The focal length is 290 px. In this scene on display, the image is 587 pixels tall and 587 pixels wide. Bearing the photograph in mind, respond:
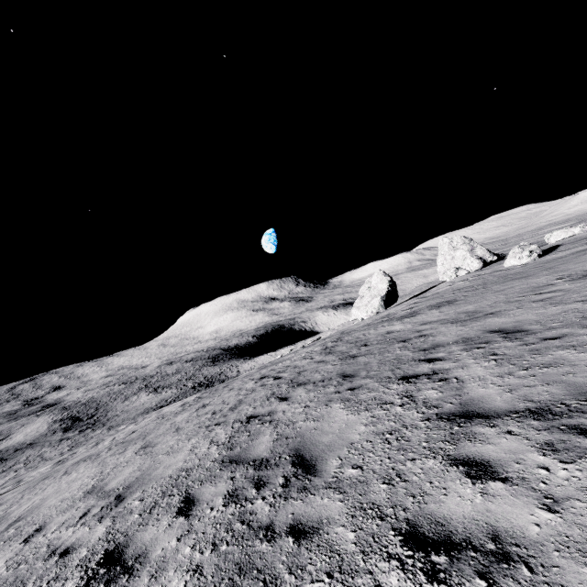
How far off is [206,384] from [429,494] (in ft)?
237

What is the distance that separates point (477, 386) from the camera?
194 inches

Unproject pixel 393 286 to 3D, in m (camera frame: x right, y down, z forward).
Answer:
(13.58, -0.93, 39.69)

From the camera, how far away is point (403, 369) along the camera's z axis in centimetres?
719

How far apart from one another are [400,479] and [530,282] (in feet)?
40.2

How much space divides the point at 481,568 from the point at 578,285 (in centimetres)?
1024

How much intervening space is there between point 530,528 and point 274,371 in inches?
511

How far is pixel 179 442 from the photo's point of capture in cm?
812

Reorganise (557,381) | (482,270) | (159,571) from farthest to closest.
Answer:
(482,270)
(557,381)
(159,571)

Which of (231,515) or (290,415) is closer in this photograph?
(231,515)

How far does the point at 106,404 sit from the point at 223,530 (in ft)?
303

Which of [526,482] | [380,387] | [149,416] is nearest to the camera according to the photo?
[526,482]

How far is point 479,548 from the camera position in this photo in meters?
2.35

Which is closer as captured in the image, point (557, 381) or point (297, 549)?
point (297, 549)

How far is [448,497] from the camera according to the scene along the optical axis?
9.65 feet

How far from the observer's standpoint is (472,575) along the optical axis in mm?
2180

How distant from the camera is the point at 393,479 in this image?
349 cm

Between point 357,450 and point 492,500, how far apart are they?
1924 millimetres

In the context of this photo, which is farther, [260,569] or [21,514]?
[21,514]

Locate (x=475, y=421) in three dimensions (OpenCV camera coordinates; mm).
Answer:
(2486, 1747, 4008)

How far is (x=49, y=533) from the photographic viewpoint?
560cm

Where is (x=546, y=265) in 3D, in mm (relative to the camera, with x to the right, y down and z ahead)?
(12820, -1419, 14891)

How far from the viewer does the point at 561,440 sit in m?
3.12
